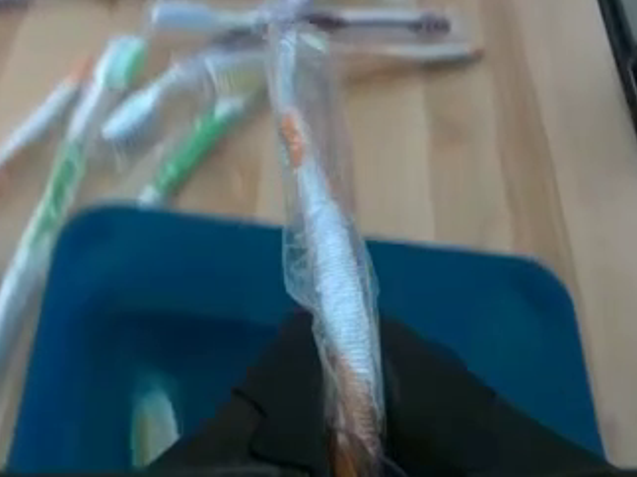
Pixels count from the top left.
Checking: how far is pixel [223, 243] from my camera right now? Estimated at 22.9 cm.
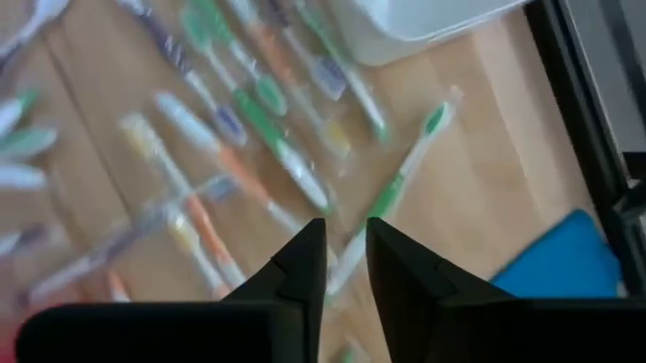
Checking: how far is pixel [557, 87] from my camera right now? Estimated at 27.6 cm.
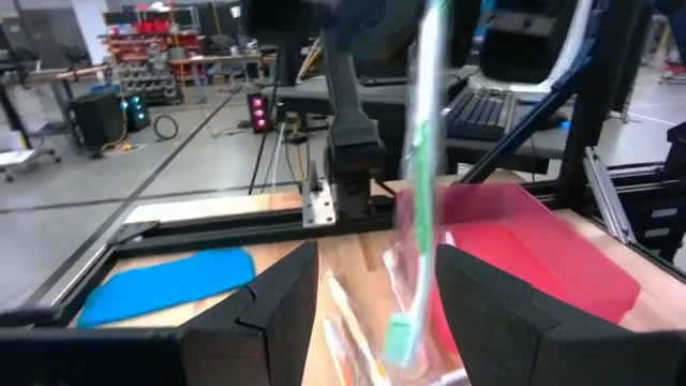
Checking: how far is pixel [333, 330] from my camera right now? Estimated at 36.6 cm.
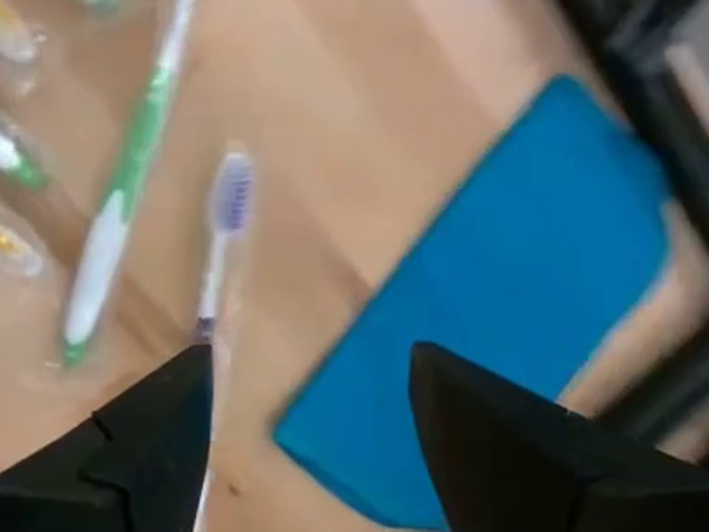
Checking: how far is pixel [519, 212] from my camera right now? Estimated at 25.8 cm.
